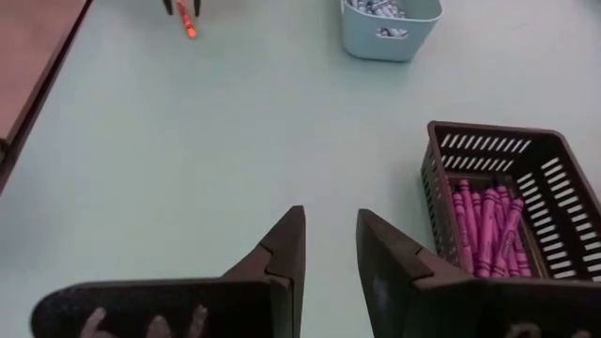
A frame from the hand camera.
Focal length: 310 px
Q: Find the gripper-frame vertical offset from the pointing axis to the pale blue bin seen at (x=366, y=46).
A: 2.6 inches up
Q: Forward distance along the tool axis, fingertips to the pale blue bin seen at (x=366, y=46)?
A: 10.7 inches
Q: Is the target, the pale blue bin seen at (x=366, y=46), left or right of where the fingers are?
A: right
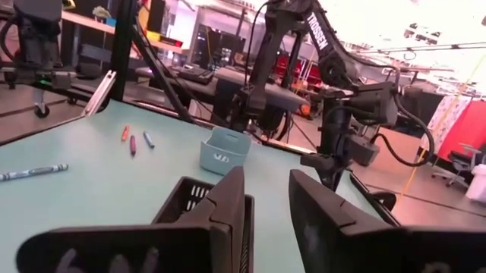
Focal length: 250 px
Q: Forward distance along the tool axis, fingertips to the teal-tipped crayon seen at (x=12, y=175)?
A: 7.6 inches
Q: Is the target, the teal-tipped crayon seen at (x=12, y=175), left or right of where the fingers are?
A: left
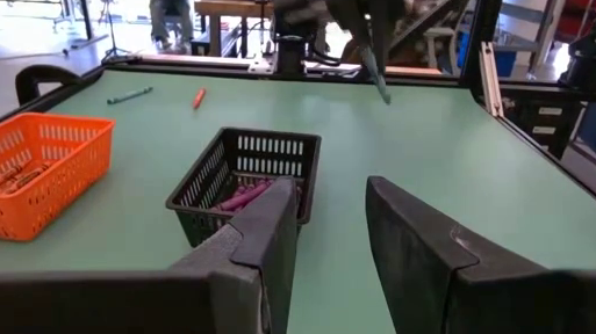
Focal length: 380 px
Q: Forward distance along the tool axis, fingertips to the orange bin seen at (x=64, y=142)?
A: 11.9 inches
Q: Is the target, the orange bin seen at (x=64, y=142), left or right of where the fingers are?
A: left
